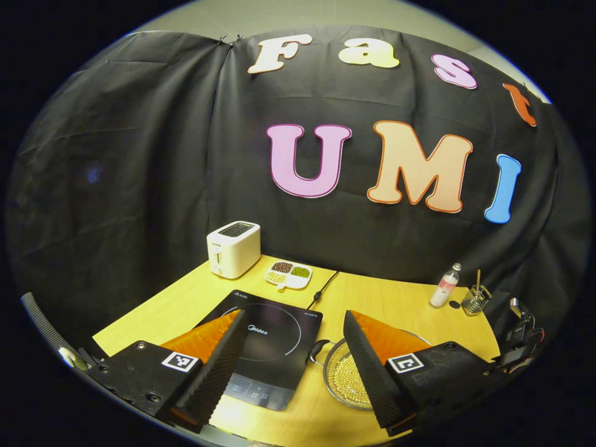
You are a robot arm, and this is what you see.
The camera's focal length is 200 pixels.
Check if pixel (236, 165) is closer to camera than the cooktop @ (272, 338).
no
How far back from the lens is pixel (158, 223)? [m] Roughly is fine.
0.67 m
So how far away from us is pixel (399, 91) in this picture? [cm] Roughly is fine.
42 cm
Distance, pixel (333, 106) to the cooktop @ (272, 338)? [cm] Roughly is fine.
73 cm
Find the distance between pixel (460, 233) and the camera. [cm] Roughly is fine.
51 cm
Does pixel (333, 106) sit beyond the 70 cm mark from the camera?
no
